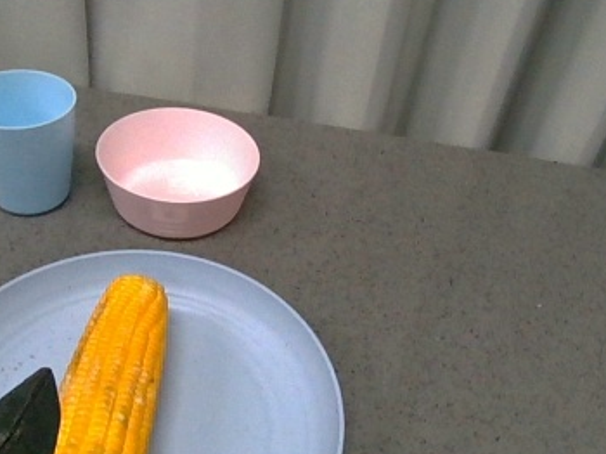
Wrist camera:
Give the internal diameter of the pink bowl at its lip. Around 0.11 m.
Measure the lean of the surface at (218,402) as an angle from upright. Around 88 deg.
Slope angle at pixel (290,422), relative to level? Around 23 deg.
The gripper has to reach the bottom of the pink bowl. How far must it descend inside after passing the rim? Around 0.04 m.
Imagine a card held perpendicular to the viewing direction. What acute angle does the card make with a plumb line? Around 39 deg.
